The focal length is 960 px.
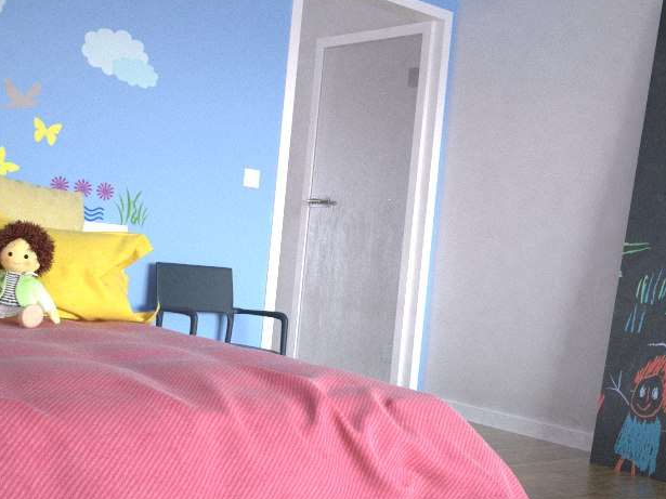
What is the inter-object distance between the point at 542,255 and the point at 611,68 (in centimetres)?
92

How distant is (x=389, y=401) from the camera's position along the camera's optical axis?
2.22 metres

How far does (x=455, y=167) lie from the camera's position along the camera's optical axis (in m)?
5.08

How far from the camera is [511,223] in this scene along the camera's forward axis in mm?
4740

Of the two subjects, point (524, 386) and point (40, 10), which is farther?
point (524, 386)

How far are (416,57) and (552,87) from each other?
90cm

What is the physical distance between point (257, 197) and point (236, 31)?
0.74m

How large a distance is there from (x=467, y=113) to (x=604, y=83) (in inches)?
33.8

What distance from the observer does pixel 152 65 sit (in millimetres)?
4079

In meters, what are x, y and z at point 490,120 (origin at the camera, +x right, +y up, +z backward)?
(0.80, 0.66, -4.91)

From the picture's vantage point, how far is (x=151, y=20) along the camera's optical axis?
13.3 feet

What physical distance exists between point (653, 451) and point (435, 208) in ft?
6.13

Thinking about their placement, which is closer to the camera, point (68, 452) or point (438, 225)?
point (68, 452)

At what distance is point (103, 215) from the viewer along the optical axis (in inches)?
156

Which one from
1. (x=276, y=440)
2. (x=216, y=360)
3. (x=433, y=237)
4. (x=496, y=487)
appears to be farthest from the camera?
(x=433, y=237)

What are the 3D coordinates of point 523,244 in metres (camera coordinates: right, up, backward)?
(0.93, 0.03, -4.67)

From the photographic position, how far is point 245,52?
4359 mm

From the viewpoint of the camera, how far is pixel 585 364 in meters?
4.32

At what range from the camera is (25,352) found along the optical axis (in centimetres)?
219

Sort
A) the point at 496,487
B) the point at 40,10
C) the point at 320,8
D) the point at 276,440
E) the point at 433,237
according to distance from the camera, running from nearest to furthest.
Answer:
1. the point at 276,440
2. the point at 496,487
3. the point at 40,10
4. the point at 433,237
5. the point at 320,8

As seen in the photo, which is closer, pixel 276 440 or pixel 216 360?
pixel 276 440

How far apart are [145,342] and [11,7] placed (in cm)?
168

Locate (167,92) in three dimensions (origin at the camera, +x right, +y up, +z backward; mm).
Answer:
(-703, 665, -4126)
